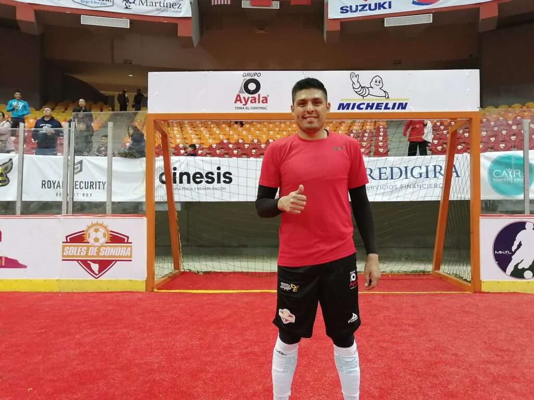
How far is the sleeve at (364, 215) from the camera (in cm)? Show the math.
Opposite edges: (356, 187), (372, 254)
Physical span ≈ 33.0 cm
Apparent span = √((372 - 356)² + (254 - 187)²) = 69 px
Focal length ≈ 420 px
Depth = focal length · physical span / apparent span = 420 · 33.0 / 69 = 200.9 cm
